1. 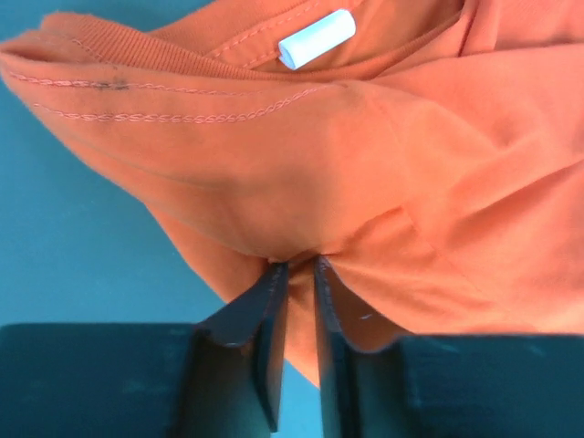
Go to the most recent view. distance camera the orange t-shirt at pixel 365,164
about 12 cm

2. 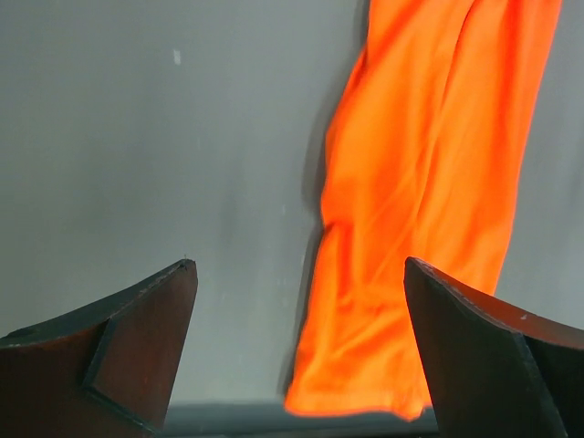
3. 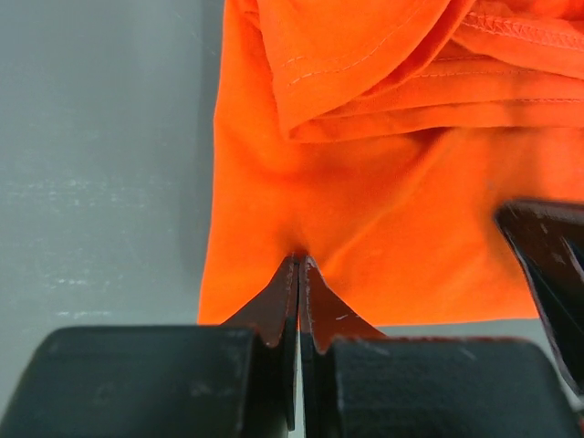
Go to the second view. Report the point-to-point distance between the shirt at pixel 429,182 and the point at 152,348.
about 24 cm

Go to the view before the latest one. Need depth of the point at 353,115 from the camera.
about 24 cm

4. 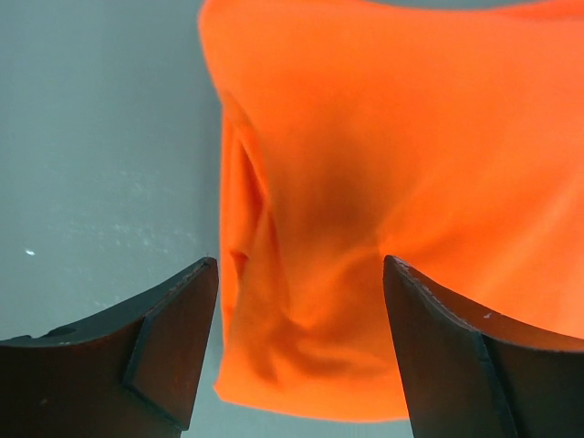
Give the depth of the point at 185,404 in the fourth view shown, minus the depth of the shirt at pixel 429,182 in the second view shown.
-17 cm

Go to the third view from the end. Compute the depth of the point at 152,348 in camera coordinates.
about 11 cm

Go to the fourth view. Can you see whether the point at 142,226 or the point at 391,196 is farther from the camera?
the point at 142,226

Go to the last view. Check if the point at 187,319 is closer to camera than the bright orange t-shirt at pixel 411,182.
yes

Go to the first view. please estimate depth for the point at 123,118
about 10 cm

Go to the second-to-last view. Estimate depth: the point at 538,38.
about 14 cm

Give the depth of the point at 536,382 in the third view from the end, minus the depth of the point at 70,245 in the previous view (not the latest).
-9 cm

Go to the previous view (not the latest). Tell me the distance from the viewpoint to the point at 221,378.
about 3 cm

